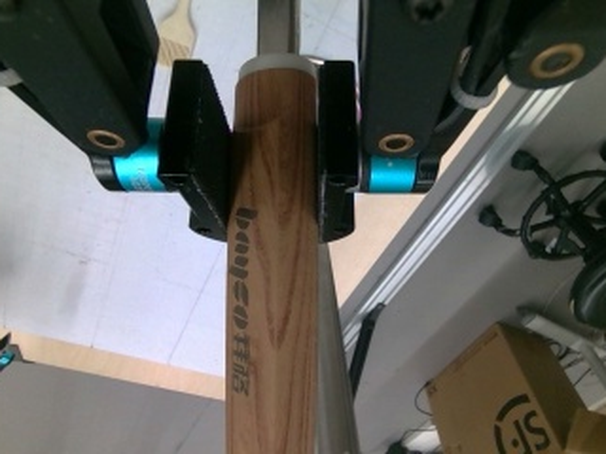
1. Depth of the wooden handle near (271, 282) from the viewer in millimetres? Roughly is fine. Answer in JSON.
{"estimate_mm": 84}
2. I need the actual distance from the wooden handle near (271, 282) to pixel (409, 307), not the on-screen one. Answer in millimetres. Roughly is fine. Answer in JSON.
{"estimate_mm": 1589}
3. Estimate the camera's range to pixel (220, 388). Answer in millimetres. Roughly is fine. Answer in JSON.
{"estimate_mm": 794}
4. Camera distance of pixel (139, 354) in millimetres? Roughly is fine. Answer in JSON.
{"estimate_mm": 695}
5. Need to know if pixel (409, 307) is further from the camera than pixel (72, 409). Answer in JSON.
{"estimate": false}
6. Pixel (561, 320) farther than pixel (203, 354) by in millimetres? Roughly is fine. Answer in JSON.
{"estimate_mm": 968}
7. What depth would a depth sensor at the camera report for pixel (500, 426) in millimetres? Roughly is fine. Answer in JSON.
{"estimate_mm": 1462}
